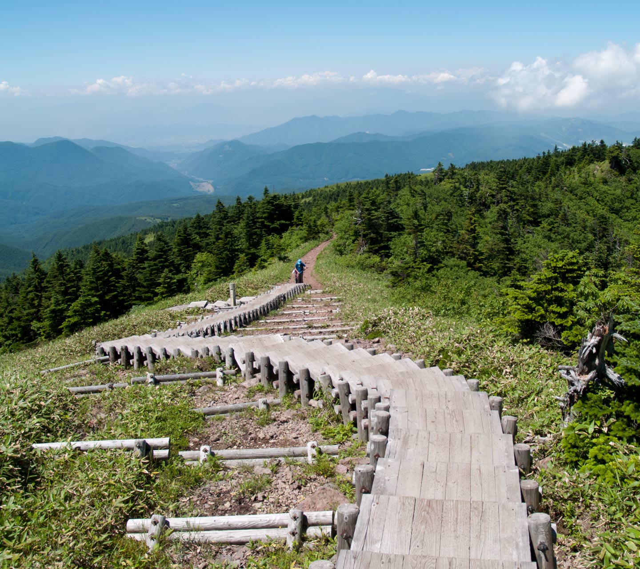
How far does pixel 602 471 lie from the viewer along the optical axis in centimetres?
547

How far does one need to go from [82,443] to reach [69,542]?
6.90 ft

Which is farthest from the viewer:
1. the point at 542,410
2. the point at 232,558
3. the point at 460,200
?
the point at 460,200

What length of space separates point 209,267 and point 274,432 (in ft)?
159

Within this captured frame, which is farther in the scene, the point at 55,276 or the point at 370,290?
the point at 55,276

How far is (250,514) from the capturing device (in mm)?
6035

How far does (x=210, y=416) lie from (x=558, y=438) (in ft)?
19.4

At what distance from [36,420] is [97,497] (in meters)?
2.39

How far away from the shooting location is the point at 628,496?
5.00 metres

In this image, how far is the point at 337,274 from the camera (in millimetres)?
28766

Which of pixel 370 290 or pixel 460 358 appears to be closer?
pixel 460 358

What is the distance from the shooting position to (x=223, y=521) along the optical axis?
5.55 meters

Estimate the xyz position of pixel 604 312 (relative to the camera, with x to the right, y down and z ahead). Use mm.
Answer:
(4981, 494, 8219)

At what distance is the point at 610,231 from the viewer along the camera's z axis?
6081cm

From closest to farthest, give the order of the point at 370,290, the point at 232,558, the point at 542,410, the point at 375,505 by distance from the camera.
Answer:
the point at 375,505 < the point at 232,558 < the point at 542,410 < the point at 370,290

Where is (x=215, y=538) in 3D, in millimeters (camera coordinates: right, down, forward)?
(-1207, 2937, 5441)

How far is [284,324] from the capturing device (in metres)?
17.7

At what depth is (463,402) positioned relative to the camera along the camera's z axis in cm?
668

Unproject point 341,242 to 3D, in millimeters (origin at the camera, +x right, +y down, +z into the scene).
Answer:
(2048, -4074, 45562)

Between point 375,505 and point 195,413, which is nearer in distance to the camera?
point 375,505

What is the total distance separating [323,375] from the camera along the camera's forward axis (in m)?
8.45

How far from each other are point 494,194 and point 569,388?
73.4 metres

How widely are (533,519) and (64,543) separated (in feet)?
14.9
